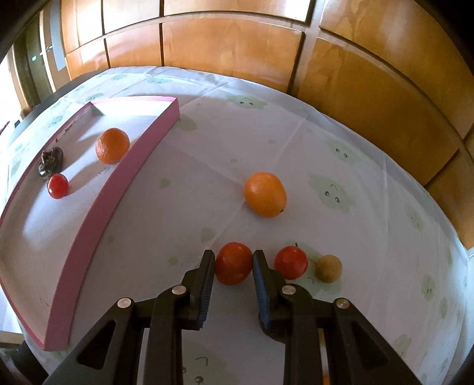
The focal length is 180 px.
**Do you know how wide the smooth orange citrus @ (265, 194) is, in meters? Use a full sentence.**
The estimated width of the smooth orange citrus @ (265, 194) is 0.034 meters.

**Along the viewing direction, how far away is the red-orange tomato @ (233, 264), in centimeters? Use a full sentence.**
From the lens, the red-orange tomato @ (233, 264) is about 11.4 centimeters away.

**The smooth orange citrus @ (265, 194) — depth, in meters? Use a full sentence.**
The smooth orange citrus @ (265, 194) is at a depth of 0.141 meters.

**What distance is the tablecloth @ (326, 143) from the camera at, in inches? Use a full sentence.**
The range from the camera to the tablecloth @ (326, 143) is 8.9 inches.

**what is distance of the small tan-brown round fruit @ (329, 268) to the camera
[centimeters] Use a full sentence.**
Seen from the camera, the small tan-brown round fruit @ (329, 268) lies at a depth of 12.3 centimeters.

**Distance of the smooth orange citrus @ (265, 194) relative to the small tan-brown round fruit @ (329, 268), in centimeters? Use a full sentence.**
Taking depth into account, the small tan-brown round fruit @ (329, 268) and the smooth orange citrus @ (265, 194) are 7.9 centimeters apart.

